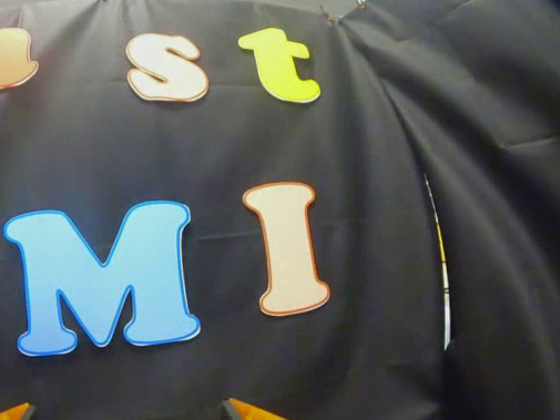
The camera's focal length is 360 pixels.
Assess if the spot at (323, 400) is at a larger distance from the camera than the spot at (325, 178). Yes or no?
No.
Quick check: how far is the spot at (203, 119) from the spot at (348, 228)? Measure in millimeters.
411 mm.
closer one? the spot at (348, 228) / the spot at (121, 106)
The spot at (121, 106).
